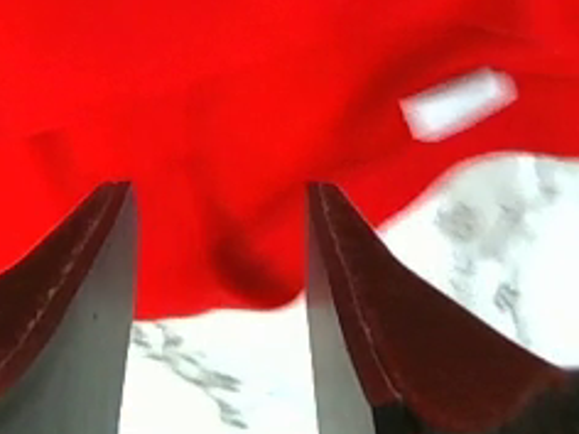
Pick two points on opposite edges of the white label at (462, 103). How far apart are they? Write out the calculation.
Actual size ≈ 2.9 cm
Endpoints: (408, 124), (511, 86)
Size in pixels = √((511 − 408)² + (124 − 86)²) = 110 px
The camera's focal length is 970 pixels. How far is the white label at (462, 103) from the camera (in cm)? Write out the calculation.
Distance = focal length × actual size ÷ size in pixels = 970 × 2.9 ÷ 110 = 25.6 cm
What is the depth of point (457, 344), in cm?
8.5
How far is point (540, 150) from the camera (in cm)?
27.5
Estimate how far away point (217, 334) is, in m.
0.310
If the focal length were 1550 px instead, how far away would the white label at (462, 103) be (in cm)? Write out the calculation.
Distance = focal length × actual size ÷ size in pixels = 1550 × 2.9 ÷ 110 = 40.9 cm
